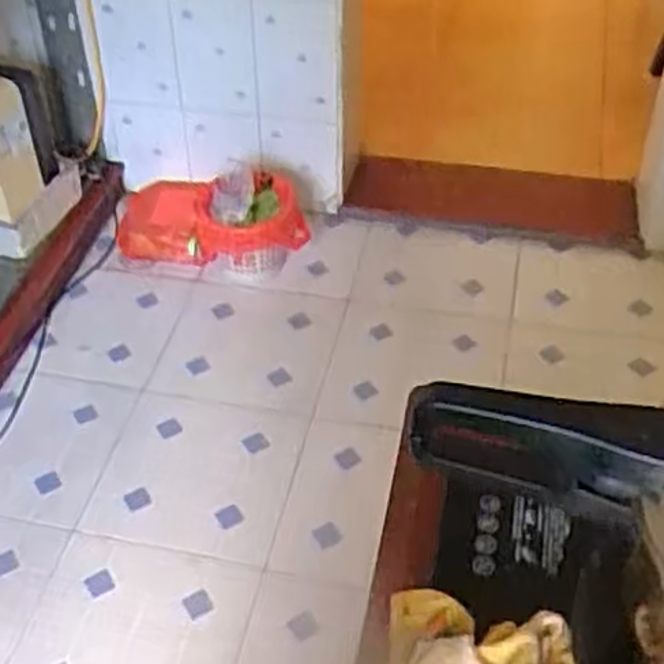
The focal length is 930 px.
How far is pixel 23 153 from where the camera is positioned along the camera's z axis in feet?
6.272

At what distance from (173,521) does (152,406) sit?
0.284 m

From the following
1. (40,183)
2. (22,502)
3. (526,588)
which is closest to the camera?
(526,588)

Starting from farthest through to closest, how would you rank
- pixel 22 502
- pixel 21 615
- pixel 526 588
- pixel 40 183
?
pixel 40 183, pixel 22 502, pixel 21 615, pixel 526 588

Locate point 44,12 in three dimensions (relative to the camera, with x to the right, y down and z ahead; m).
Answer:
(-0.620, -0.687, 1.982)

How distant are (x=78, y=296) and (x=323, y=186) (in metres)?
0.628

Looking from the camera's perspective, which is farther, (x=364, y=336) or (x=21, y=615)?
(x=364, y=336)

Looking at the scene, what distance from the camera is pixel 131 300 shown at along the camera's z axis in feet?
6.838

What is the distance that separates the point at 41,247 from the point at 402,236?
827 mm

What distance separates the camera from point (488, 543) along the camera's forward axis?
73.0 centimetres

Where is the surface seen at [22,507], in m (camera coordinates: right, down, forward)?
(-0.577, 0.328, 1.702)

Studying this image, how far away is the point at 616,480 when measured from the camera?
0.530 meters

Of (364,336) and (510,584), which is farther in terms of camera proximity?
(364,336)

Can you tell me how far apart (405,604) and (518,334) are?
1268 mm

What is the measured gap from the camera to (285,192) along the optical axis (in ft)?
6.925

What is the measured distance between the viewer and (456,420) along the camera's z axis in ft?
1.827

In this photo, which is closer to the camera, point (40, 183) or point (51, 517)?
point (51, 517)

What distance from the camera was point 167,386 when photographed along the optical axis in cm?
190.4

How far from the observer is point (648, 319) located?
1945mm

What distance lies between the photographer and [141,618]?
60.90 inches

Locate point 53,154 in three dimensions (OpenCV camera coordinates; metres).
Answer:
(-0.624, -0.398, 2.061)

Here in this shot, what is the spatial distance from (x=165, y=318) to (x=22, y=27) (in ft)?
2.267

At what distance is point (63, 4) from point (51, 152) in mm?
314
